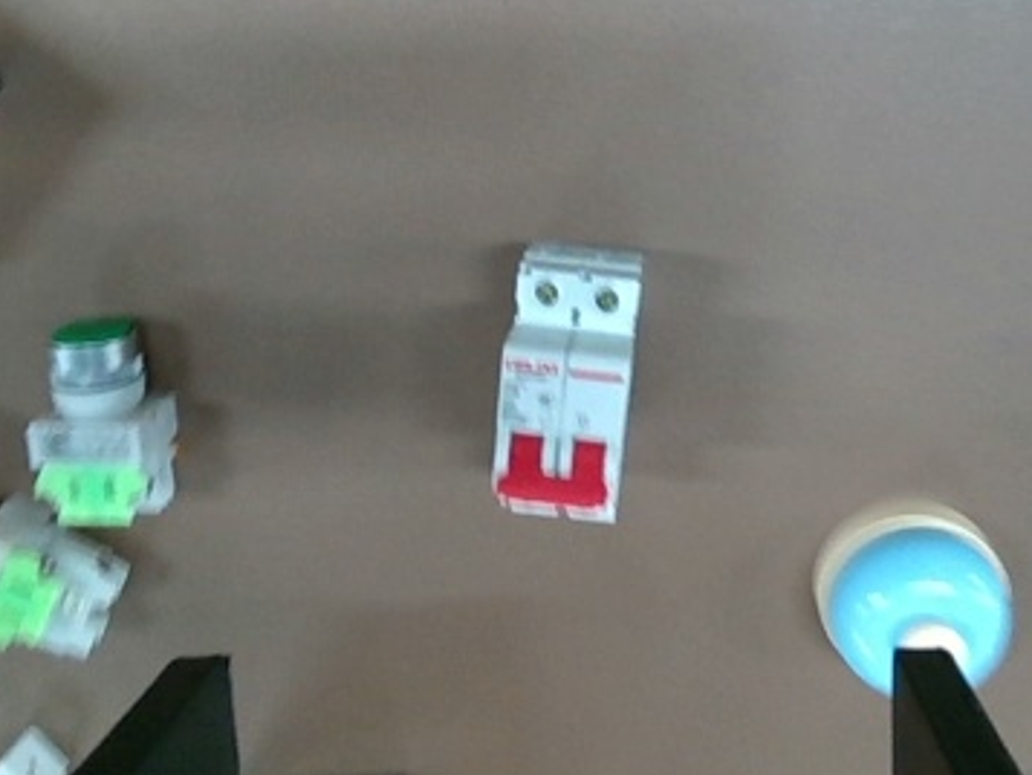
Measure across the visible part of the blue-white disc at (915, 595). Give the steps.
Actual size ≈ 6.4 cm
Edge pixels: (817, 607), (1010, 584)
Size in pixels = √((1010 − 817)² + (607 − 584)²) = 194 px
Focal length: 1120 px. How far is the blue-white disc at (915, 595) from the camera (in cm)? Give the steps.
Distance from the camera = focal length × actual size ÷ size in pixels = 1120 × 6.4 ÷ 194 = 36.9 cm
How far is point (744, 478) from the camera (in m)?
0.387
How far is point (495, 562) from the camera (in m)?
0.398
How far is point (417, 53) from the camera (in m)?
0.354
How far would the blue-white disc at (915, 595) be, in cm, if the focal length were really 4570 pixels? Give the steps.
Distance from the camera = focal length × actual size ÷ size in pixels = 4570 × 6.4 ÷ 194 = 150.8 cm
